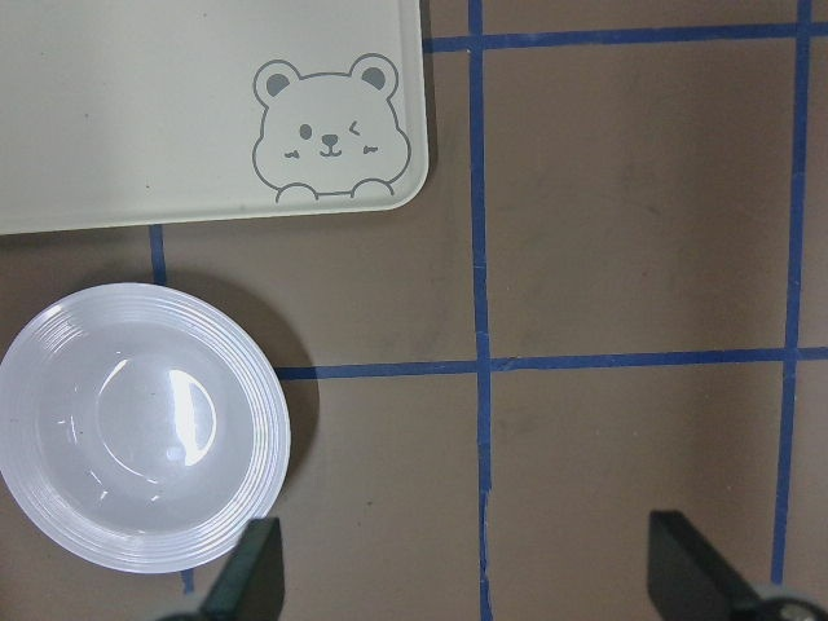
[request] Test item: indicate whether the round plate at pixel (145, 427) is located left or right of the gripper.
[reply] left
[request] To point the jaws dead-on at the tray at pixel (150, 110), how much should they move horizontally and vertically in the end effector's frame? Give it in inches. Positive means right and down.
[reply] [-8, -7]
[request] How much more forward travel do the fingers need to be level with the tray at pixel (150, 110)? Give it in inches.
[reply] 12
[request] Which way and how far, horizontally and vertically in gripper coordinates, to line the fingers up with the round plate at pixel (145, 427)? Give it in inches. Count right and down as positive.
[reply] [-9, 3]
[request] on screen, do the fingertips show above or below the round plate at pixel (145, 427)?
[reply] below
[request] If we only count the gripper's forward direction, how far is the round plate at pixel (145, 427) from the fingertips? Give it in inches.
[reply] 12
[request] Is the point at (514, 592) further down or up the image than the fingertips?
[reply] down
